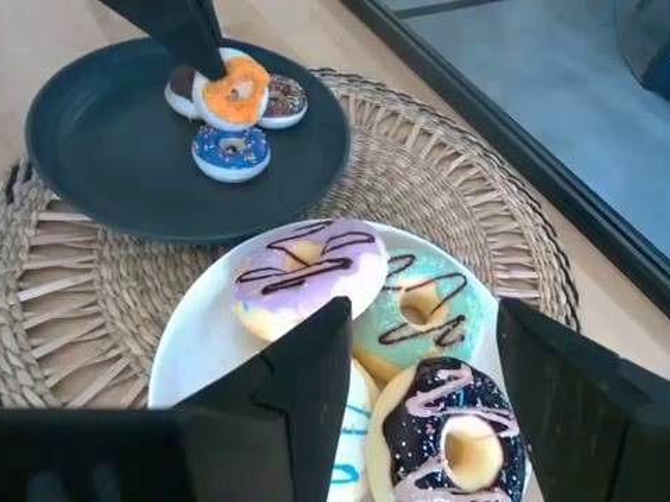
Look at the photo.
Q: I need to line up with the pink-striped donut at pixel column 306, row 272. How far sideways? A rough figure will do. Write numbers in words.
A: two inches to the left
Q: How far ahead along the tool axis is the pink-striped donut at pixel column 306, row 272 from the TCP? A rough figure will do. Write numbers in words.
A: four inches
